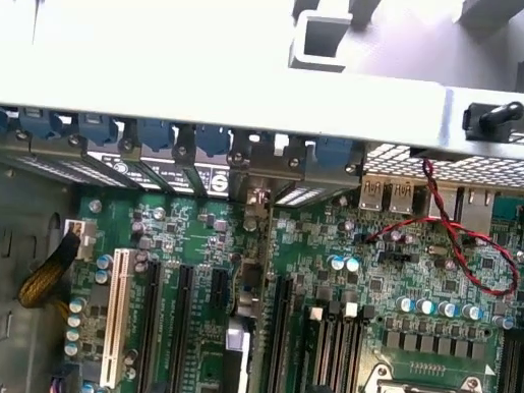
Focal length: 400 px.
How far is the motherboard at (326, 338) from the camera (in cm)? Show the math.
Actual size ≈ 28.0 cm
Opposite edges: (67, 332), (517, 343)
Apparent size = √((517 - 67)² + (343 - 332)²) = 450 px
Distance = focal length × actual size / apparent size = 400 × 28.0 / 450 = 24.9 cm
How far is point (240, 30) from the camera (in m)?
0.27
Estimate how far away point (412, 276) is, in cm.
25.0
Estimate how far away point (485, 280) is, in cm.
24.8
